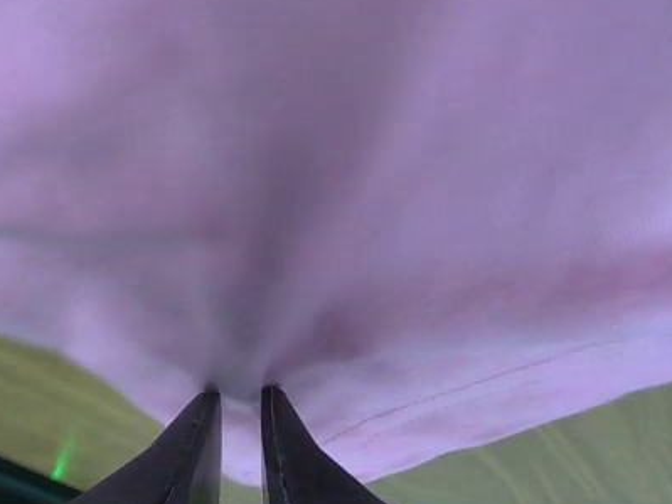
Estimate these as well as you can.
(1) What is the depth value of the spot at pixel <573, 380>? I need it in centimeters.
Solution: It's 13.4 cm away.
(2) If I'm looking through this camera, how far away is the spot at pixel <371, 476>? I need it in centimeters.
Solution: I'd estimate 17.0 cm.
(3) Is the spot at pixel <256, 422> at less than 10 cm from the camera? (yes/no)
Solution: no
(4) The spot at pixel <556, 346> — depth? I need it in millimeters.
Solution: It's about 125 mm away.
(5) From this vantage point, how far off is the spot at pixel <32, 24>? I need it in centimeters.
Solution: About 7.6 cm from the camera.
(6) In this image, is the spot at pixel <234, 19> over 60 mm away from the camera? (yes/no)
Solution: yes
